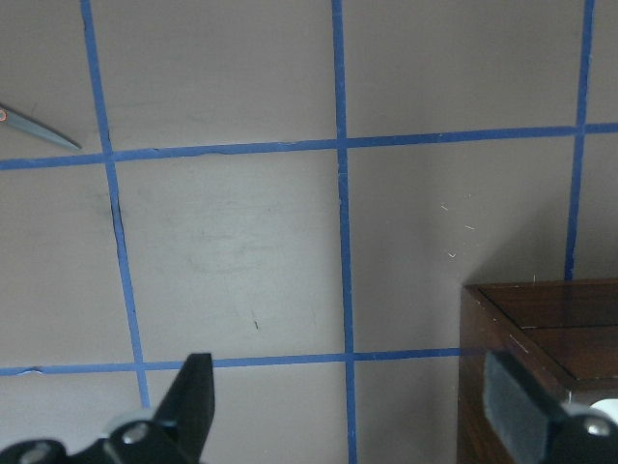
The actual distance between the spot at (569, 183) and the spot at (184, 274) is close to 0.411 metres.
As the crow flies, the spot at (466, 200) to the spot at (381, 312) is 0.149 metres.
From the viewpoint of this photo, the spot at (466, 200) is 0.464 metres away.
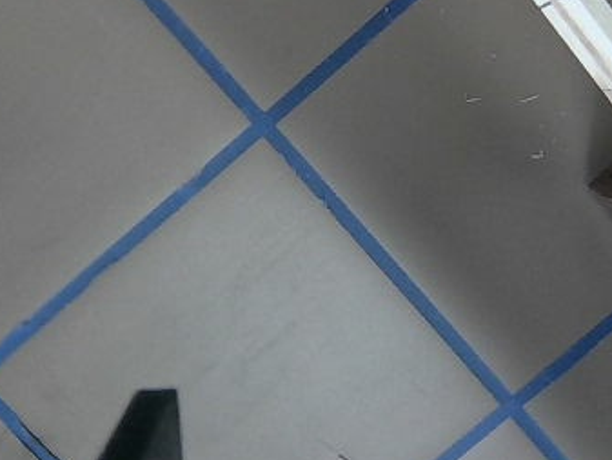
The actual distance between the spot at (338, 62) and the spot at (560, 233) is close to 0.170 metres.
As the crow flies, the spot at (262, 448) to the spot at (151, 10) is 0.274 metres.
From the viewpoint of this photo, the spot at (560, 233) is 0.509 metres away.
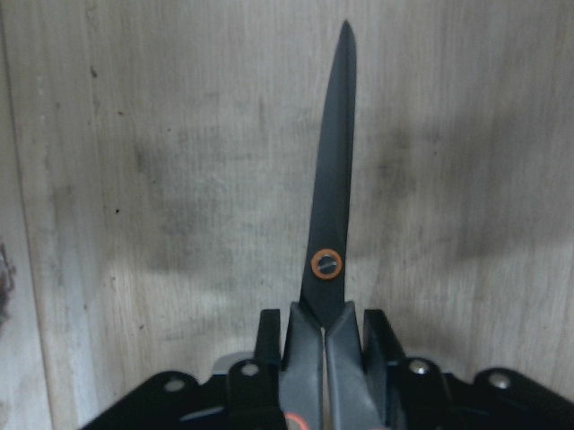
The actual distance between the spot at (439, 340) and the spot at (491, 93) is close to 0.107 metres.
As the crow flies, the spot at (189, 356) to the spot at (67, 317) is 0.059 metres.
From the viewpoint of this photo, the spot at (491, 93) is 0.163 metres away.
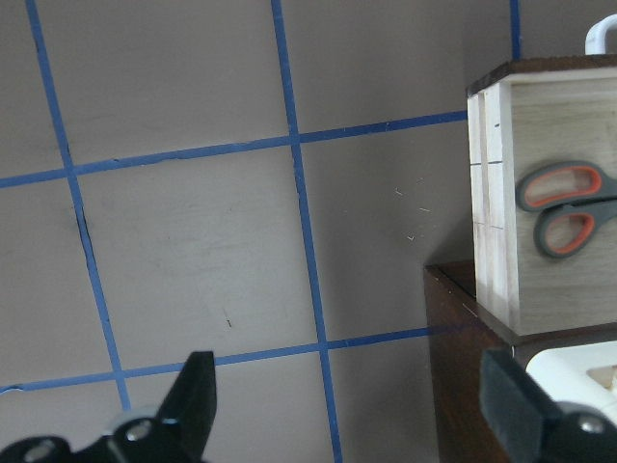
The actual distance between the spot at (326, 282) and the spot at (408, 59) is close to 0.250 metres.
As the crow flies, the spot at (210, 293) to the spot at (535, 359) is 0.334 metres.
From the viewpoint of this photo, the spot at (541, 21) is 0.458 metres away.
